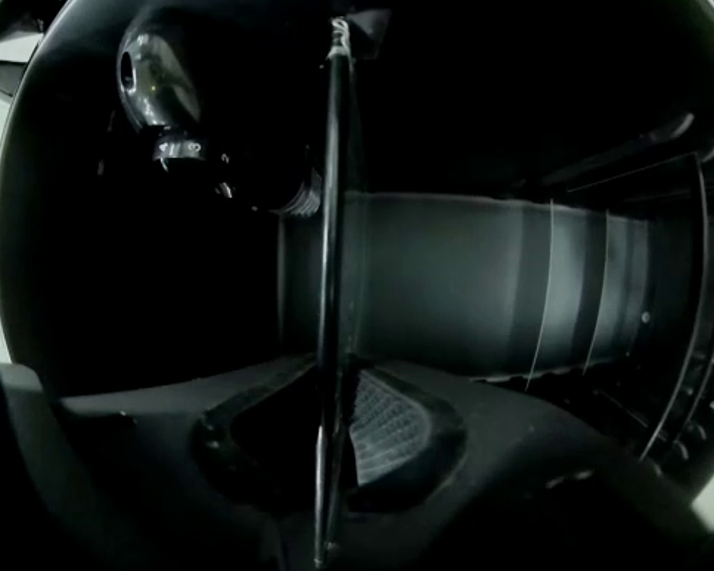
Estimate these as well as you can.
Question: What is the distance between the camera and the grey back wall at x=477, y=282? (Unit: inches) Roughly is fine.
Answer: 12in.

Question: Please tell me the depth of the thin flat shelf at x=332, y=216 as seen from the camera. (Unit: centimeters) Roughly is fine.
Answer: 8cm.

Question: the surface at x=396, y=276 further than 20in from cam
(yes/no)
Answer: No.

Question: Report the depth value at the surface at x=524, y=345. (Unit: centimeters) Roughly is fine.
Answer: 31cm.

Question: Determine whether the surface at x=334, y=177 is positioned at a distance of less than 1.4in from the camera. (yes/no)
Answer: No.

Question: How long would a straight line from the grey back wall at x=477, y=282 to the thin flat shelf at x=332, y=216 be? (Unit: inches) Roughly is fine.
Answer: 11in.

